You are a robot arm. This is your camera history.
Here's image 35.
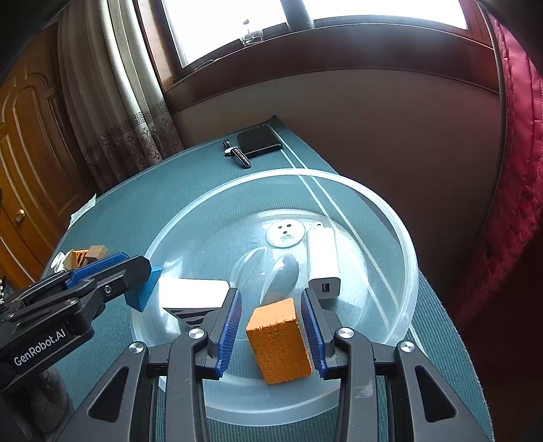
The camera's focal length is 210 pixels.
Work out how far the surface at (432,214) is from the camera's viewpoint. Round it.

45 centimetres.

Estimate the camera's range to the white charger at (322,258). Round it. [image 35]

13 centimetres.

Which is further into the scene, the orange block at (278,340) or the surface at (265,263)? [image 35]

The surface at (265,263).

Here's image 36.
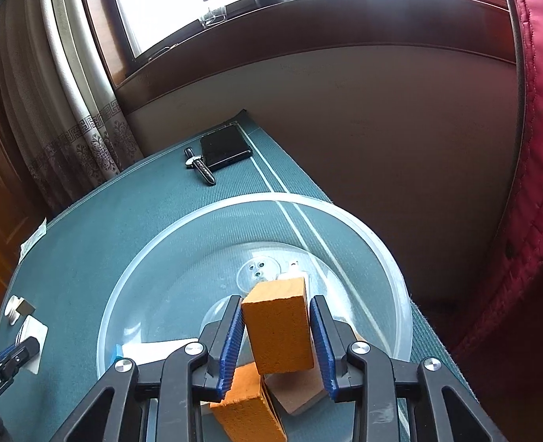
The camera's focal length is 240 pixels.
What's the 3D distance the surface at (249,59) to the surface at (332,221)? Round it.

43 centimetres.

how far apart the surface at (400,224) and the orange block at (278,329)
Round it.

55 centimetres.

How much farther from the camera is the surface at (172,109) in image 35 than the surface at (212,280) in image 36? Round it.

43 centimetres.

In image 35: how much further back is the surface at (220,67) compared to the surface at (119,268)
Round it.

34 centimetres.

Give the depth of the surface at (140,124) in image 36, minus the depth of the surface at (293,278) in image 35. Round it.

51 centimetres.

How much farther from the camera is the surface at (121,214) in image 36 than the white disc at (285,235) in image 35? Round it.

16 centimetres.

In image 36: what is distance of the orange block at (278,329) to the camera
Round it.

10 centimetres.

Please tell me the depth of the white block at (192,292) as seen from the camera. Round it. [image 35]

14 centimetres.

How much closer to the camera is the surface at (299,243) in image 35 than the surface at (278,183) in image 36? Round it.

10 centimetres.

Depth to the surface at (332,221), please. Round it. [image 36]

18 centimetres.

